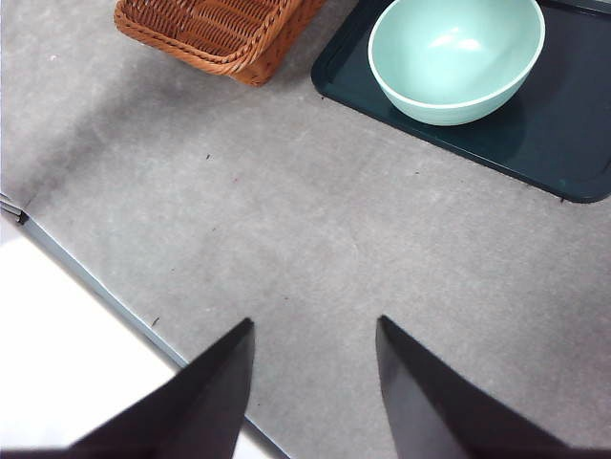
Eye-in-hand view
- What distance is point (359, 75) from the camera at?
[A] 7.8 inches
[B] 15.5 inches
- B
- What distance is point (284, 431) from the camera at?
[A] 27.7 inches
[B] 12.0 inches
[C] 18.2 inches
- B
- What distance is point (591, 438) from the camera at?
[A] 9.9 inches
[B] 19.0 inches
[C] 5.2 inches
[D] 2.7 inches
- A
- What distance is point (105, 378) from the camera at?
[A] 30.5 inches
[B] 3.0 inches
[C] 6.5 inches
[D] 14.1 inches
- D
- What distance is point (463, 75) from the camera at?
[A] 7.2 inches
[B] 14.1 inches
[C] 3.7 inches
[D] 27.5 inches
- B
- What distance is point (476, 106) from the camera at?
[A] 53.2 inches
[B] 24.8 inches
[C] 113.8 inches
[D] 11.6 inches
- D
